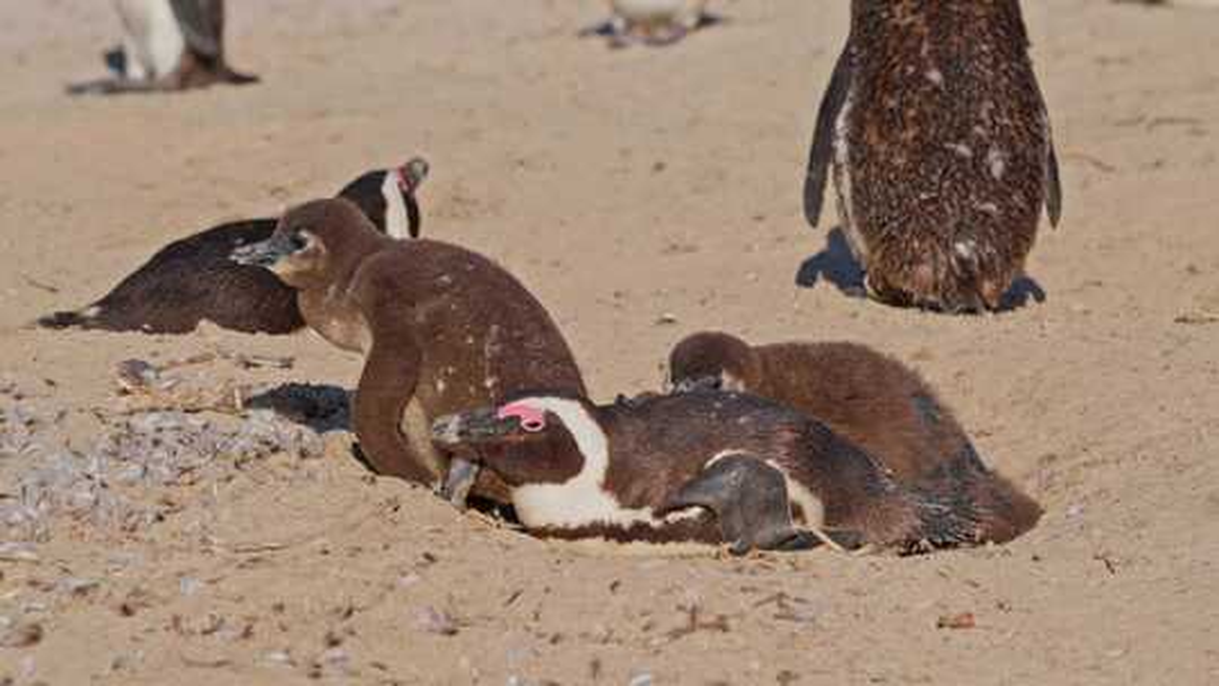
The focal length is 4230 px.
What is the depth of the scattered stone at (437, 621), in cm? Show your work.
Opposite edges: (419, 617), (460, 626)
True span ≈ 8.8 cm
Apparent span = √((460 - 419)² + (626 - 617)²) = 42 px
Depth = focal length × true span / apparent span = 4230 × 8.8 / 42 = 886.3 cm
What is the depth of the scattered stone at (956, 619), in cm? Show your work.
Opposite edges: (935, 623), (975, 619)
True span ≈ 8.8 cm
Apparent span = √((975 - 935)² + (623 - 619)²) = 40 px
Depth = focal length × true span / apparent span = 4230 × 8.8 / 40 = 930.6 cm
